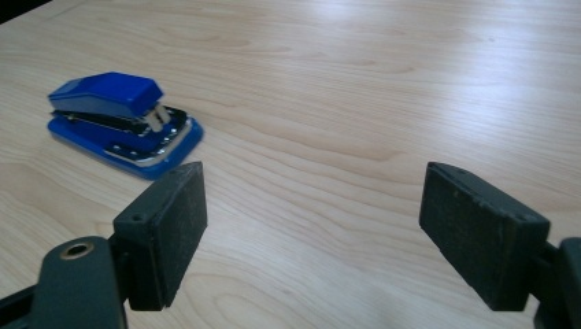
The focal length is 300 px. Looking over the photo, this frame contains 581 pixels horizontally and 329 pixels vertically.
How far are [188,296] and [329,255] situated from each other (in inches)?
2.96

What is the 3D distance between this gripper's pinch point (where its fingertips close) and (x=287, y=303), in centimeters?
6.8

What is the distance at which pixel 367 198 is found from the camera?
0.17 m

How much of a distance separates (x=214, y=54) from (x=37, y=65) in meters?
0.22

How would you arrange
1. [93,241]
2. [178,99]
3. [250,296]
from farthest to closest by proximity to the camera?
[178,99] → [250,296] → [93,241]

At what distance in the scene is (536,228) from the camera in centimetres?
6.2

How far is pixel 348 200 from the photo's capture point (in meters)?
0.18

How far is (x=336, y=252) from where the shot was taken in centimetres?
15.6

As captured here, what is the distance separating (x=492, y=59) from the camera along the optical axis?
0.24m

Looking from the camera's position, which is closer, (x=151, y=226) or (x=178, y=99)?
(x=151, y=226)

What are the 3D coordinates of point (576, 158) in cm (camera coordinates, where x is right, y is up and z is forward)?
(16.9, 0.3, 17.5)

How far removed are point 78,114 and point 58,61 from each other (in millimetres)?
175

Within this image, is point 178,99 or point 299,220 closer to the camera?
point 299,220

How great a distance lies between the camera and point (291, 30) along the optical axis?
322 millimetres

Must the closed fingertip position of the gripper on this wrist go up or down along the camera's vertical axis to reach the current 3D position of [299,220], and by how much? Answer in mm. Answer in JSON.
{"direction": "down", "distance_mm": 26}

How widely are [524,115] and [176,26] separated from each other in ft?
1.21

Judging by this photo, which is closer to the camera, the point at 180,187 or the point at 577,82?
the point at 180,187

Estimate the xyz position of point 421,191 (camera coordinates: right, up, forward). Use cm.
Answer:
(7.7, -1.6, 17.4)

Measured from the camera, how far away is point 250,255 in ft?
0.53

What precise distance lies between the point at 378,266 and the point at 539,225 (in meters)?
0.10

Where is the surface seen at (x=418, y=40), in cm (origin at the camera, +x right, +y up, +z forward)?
(12.0, 11.5, 27.6)

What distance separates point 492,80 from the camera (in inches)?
9.00

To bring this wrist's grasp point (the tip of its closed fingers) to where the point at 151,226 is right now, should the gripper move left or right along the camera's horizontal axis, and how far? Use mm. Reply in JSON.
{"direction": "left", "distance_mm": 39}

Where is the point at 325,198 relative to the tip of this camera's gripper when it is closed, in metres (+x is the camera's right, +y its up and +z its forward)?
(0.012, -0.014, 0.067)

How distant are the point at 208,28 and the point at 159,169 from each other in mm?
224

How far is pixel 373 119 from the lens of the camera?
0.22 metres

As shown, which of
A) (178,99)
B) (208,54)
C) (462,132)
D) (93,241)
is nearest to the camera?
(93,241)
